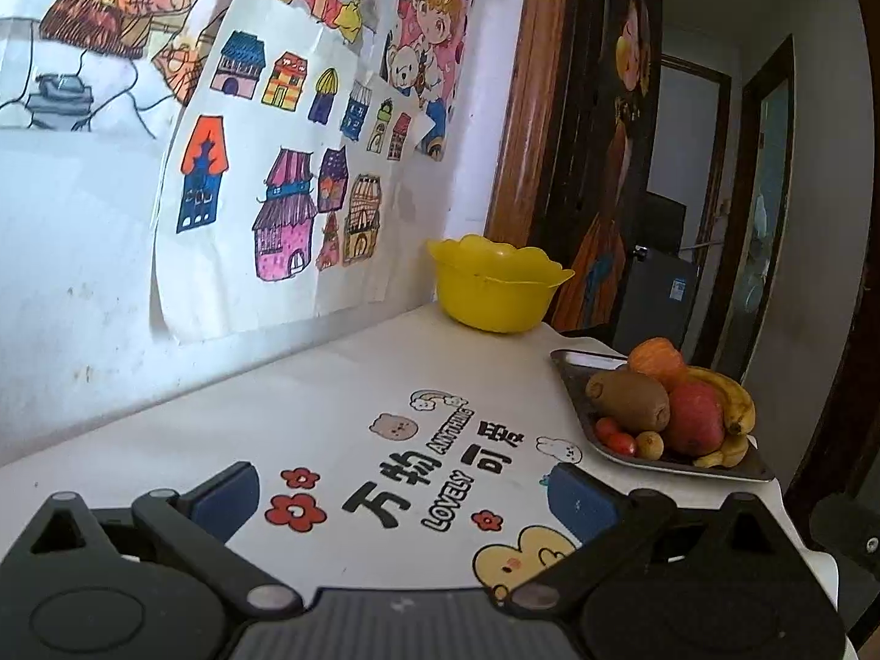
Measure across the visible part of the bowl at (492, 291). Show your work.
True size ~ 16.9 cm
Edge pixels: (435, 273), (551, 299)
Size in pixels = sqrt((551 - 435)**2 + (299 - 273)**2) = 119 px
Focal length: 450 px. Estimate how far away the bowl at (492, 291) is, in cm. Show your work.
Depth = focal length * true size / size in pixels = 450 * 16.9 / 119 = 63.9 cm
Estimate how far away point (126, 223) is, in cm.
22.1
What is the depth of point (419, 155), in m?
0.579
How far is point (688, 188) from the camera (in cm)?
206.3
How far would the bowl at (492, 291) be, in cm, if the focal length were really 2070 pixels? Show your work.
Depth = focal length * true size / size in pixels = 2070 * 16.9 / 119 = 294.0 cm
